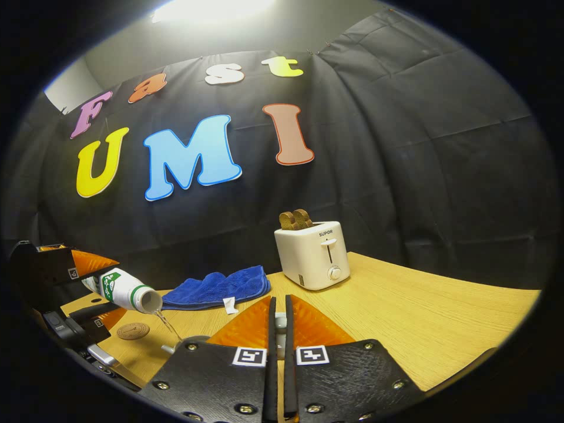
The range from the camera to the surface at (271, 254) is 65.5 centimeters.
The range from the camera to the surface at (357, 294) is 32.4 centimeters.
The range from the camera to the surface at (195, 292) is 39.1 centimeters.
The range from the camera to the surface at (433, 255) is 45.7 centimeters.
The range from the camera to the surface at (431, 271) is 45.2 centimeters.
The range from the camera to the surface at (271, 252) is 65.6 centimeters.
